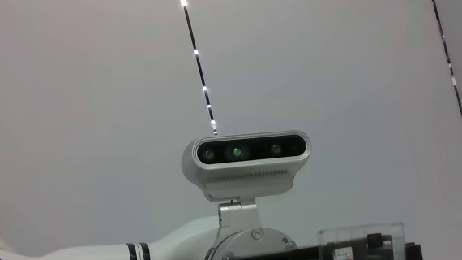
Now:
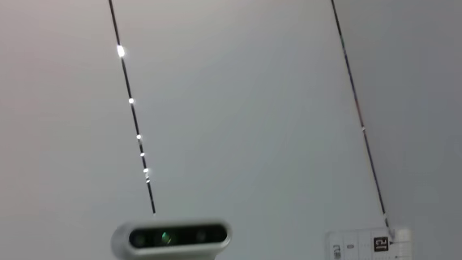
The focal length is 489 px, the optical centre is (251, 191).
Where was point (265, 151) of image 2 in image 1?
[338, 96]
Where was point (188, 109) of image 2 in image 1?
[254, 56]
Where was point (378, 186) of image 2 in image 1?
out of view
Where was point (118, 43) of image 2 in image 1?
out of view
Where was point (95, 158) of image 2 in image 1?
[162, 114]
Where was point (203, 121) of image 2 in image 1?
[270, 68]
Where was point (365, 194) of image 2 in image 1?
[452, 138]
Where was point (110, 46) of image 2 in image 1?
out of view
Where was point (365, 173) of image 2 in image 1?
[452, 115]
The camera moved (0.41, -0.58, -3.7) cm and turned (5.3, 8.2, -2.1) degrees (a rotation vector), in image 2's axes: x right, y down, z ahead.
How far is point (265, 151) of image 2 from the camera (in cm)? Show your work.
In image 1: (338, 96)
Lens distortion: small
Corrected for the turn = (338, 96) rotated by (-5.3, -8.2, 2.1) degrees = (269, 145)
Parallax in y = 145 − 151 = -6 px, too small to triangulate
Depth ≈ 87.1 cm
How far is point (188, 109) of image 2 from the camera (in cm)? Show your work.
In image 1: (254, 56)
Lens distortion: small
Corrected for the turn = (254, 56) rotated by (-5.3, -8.2, 2.1) degrees = (188, 102)
Parallax in y = 102 − 109 = -7 px, too small to triangulate
Depth ≈ 85.5 cm
